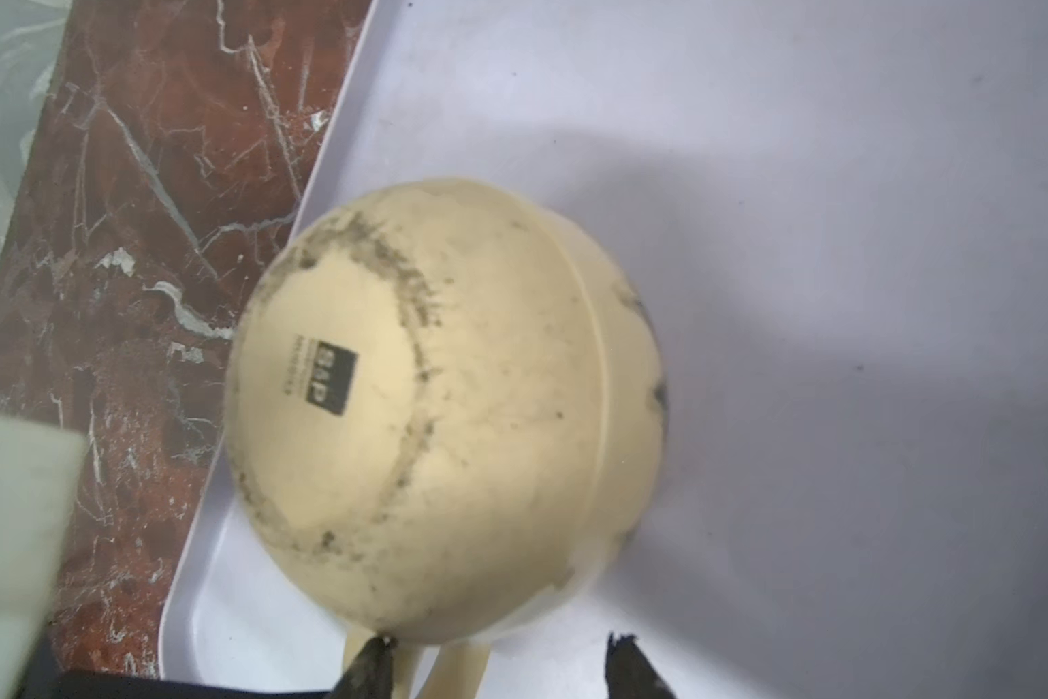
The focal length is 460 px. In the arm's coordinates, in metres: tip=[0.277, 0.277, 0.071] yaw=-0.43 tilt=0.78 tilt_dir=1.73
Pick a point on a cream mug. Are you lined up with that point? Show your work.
Cream mug: at (449, 414)
Spot straight below the gripper: (576, 594)
Gap right in the picture ~ 0.006 m, ignoring height (the point only appears left of the landing spot because of the viewpoint)
Gap up in the picture ~ 0.044 m
Picture right, in the arm's axes = (cos(yaw), sin(yaw)) = (cos(-0.43), sin(-0.43)) = (0.909, -0.417)
Picture up, in the arm's axes = (-sin(yaw), cos(yaw)) = (0.417, 0.909)
Move = gap right * picture right + gap up * picture up = 0.006 * (0.909, -0.417) + 0.044 * (0.417, 0.909) = (0.024, 0.037) m
New position = tip + move = (0.277, 0.277) + (0.024, 0.037) = (0.301, 0.314) m
Length of the move = sqrt(0.024**2 + 0.037**2) = 0.044 m
Lined up (within 0.02 m)? 0.044 >= 0.02, so no
